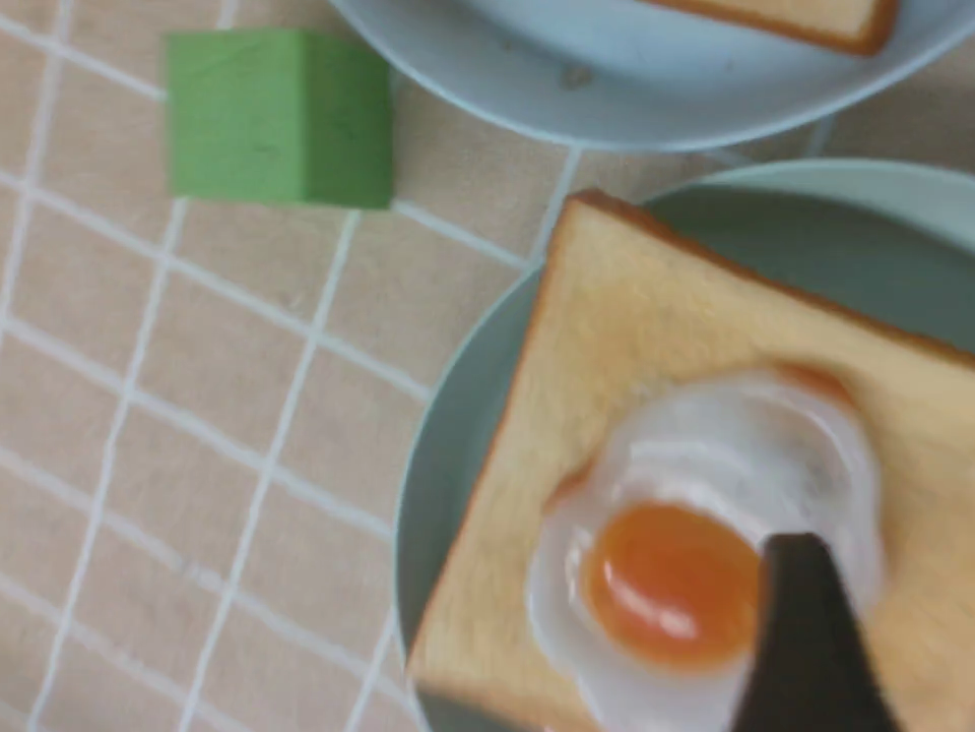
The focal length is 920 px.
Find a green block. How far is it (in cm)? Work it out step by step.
Location: (280, 93)
Endpoints: (169, 118), (390, 118)
Size in pixels = 390 − 169 = 221 px
Physical size ≈ 4.5 cm
Distance = focal length × physical size ÷ size in pixels = 920 × 4.5 ÷ 221 = 18.7 cm
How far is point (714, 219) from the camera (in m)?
0.18
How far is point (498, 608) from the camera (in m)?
0.19
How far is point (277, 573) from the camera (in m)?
0.25
